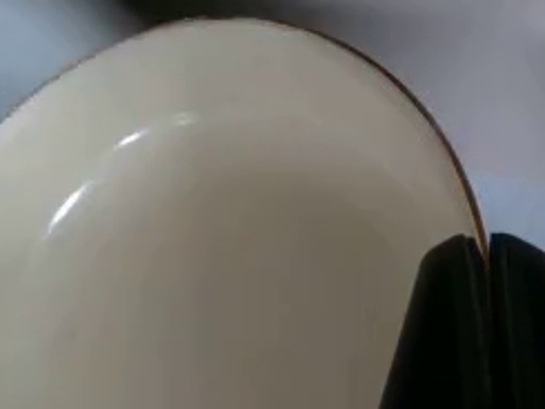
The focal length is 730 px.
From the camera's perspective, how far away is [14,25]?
0.327 meters

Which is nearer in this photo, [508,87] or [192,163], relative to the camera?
[192,163]

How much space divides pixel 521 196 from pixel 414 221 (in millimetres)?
503

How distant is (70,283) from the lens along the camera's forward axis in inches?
7.34

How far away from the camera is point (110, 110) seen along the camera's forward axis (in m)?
0.184

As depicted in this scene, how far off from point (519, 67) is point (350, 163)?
15.72 inches

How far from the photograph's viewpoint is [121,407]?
17.7 centimetres

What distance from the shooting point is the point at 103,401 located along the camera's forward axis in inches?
7.02

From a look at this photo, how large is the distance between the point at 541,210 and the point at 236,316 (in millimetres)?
500

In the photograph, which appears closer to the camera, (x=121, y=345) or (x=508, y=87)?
(x=121, y=345)

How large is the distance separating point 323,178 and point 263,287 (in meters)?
0.029

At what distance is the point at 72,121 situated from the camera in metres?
0.184

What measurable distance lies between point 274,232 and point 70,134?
5.3 centimetres

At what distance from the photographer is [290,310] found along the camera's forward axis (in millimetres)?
169

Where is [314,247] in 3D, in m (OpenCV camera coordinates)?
(0.010, 0.010, 0.167)

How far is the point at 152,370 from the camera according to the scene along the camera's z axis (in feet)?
0.584

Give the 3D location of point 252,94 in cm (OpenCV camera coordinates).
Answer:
(-0.3, -2.5, 17.2)

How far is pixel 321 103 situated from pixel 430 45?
39.7 cm

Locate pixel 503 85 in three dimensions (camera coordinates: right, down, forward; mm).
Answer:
(170, -88, 519)

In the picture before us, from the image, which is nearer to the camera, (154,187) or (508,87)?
(154,187)

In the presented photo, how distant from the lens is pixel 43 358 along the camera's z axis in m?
0.183
